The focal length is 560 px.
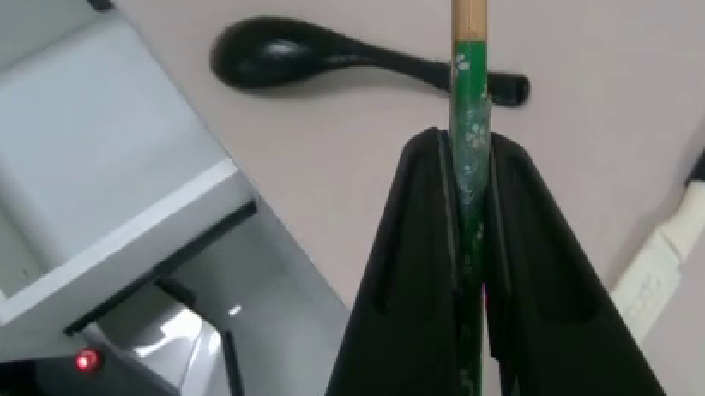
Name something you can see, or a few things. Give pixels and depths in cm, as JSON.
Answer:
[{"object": "black spoon", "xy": [331, 54], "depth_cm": 28.9}]

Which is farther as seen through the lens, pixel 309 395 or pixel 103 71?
pixel 309 395

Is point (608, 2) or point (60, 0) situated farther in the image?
point (60, 0)

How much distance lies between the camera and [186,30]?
0.307m

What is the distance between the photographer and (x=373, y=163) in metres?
0.304

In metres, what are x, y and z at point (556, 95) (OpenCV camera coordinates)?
(0.126, -0.064, 0.331)

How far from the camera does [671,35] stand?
0.355 m

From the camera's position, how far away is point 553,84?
0.332 metres

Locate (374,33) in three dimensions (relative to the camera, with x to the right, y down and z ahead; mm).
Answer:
(13, -96, 322)

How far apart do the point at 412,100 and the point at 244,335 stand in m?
0.806

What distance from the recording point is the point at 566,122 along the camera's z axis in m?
0.327

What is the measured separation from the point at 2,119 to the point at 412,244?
0.749 m

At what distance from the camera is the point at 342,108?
1.013 feet

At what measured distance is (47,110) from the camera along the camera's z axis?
0.717 m

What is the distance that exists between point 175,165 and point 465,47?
0.648 meters

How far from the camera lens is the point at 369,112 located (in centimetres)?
31.1

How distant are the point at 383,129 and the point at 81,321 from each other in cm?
50.1

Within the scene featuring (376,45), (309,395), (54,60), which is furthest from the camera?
(309,395)
